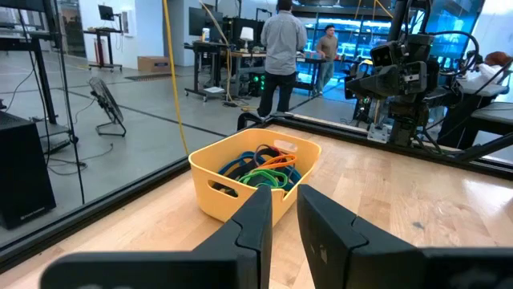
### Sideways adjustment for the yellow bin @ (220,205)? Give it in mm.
60 mm to the left

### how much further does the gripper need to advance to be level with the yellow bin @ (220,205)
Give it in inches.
7.4 in

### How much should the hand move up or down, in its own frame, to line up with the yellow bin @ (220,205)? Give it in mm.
126 mm down

